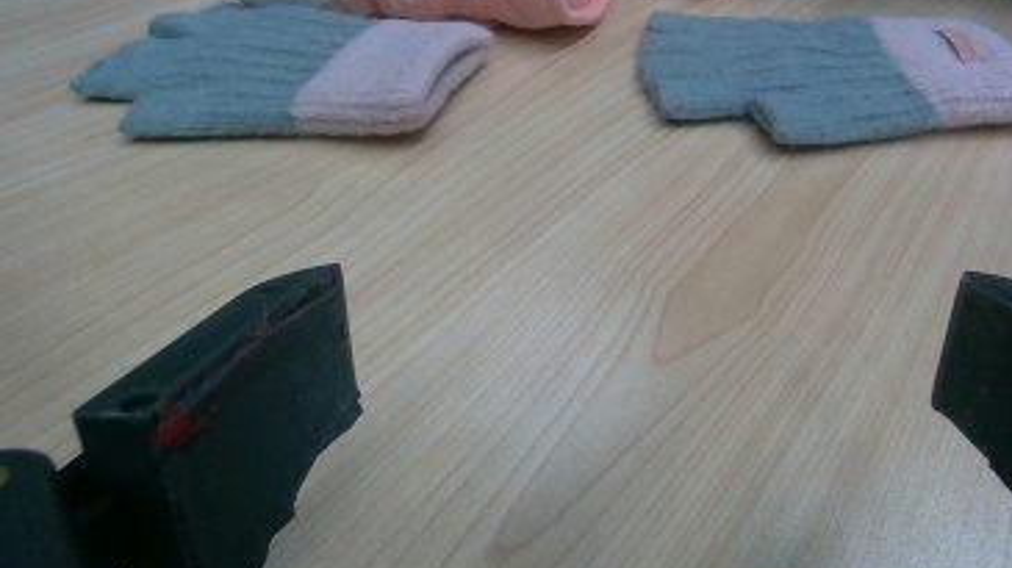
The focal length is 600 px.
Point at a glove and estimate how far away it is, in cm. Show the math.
Pixel: (286, 70)
Opposite edges: (87, 72), (475, 72)
Size in pixels = 475 - 87 = 388 px
Real size: about 15.9 cm
Distance = focal length * real size / size in pixels = 600 * 15.9 / 388 = 24.6 cm
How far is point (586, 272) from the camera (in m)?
0.176
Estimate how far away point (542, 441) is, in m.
0.136
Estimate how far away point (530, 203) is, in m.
0.199
